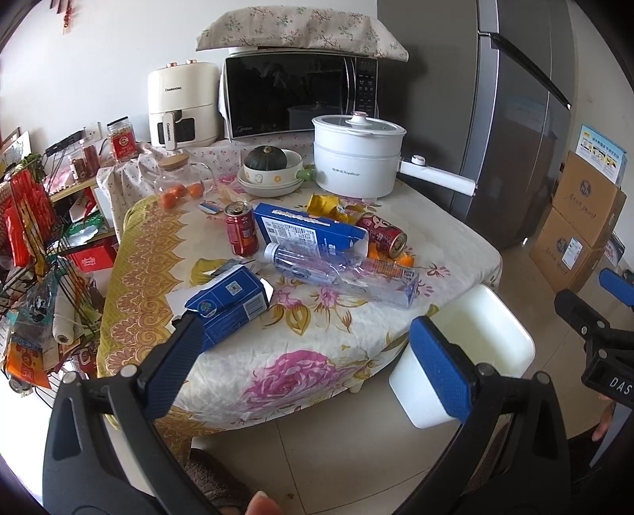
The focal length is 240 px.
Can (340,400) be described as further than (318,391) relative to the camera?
Yes

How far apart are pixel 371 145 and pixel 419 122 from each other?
39.7 cm

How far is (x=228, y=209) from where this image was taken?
0.39 meters

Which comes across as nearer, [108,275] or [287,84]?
[287,84]

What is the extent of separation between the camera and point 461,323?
19.04 inches

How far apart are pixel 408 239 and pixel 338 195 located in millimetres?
221

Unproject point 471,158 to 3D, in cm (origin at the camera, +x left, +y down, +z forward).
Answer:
(-46.1, -25.5, 53.1)

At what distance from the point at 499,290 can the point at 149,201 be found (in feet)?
4.03

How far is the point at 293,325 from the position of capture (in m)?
0.31

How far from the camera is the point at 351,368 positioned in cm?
29.6

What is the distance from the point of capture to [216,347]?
0.922 ft

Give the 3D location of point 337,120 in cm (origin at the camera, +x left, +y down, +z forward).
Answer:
(-8.1, -33.6, 56.8)

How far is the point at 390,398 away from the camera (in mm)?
482

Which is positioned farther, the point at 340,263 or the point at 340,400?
the point at 340,400

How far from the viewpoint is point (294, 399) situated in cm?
29.6

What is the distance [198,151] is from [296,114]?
31.0cm

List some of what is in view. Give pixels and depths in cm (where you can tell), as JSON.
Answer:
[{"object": "small blue carton", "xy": [228, 307], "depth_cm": 27.2}, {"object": "cluttered wire rack", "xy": [35, 252]}, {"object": "white empty bin", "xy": [476, 341], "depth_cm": 44.0}, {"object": "squash", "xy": [267, 168], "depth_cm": 54.4}, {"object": "air fryer", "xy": [182, 105], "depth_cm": 56.3}, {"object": "upright red can", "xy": [240, 233], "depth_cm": 39.0}]

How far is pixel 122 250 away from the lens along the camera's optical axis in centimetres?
42.6
